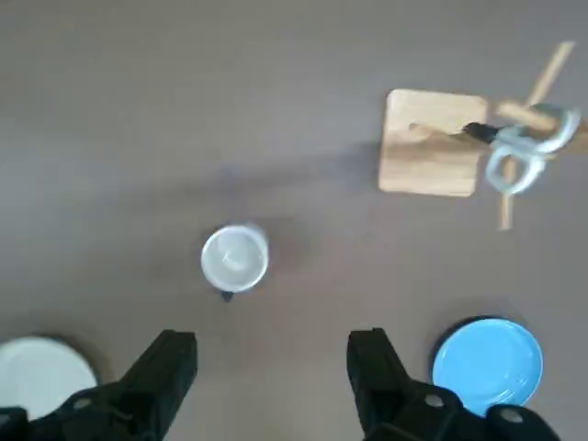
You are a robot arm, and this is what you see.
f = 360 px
300 millimeters: is the surface at (545,312) farther than that from the camera? -> Yes
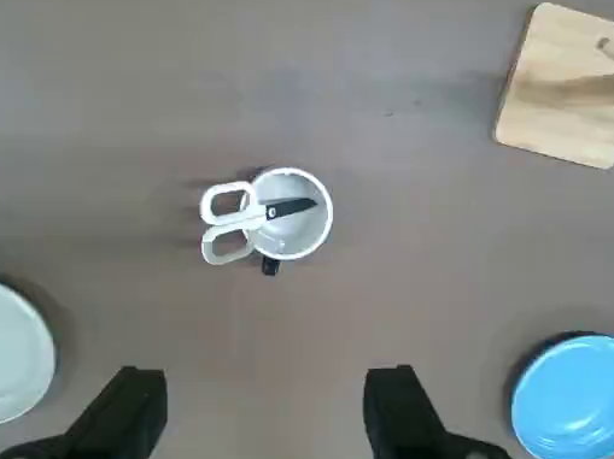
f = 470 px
780 millimeters: is the surface at (173,325) farther than that from the camera? -> No
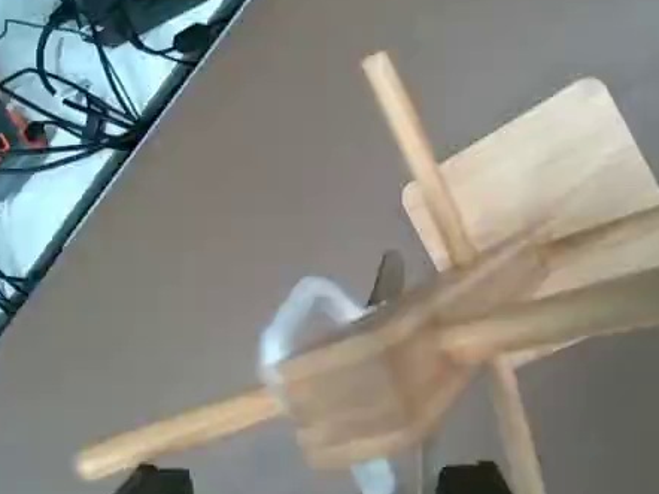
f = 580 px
1000 millimeters: is the surface at (52,267) farther than that from the camera? -> No
